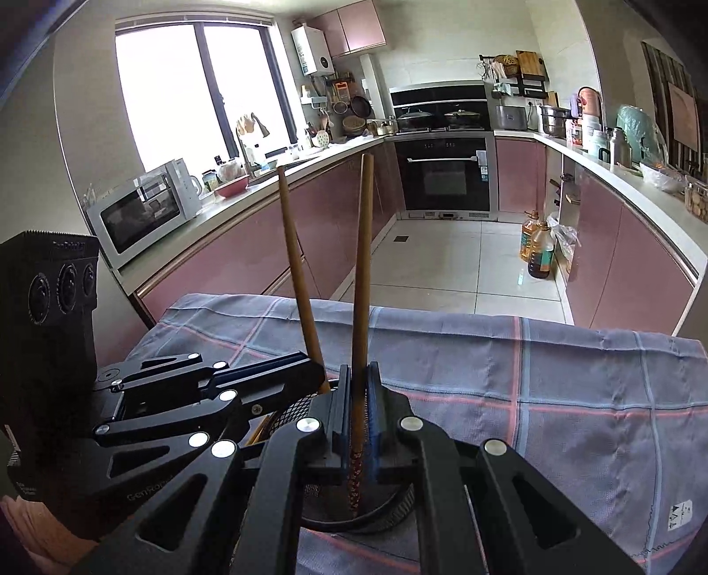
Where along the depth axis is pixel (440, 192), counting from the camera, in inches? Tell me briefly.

In this image, the depth of pixel (440, 192) is roughly 82.9 in.

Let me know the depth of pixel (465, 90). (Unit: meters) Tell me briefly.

The distance between the lens and pixel (465, 90) is 1.693 m.

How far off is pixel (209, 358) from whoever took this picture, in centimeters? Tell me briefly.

The estimated depth of pixel (209, 358) from the camera is 34.5 cm.

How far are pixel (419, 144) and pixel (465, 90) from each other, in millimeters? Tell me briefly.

A string stretched from pixel (419, 144) to pixel (465, 90) would measure 781 mm.

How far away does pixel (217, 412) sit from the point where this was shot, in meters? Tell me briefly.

Pixel (217, 412) is at a depth of 0.091 m.

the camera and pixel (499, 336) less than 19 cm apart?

Nope.

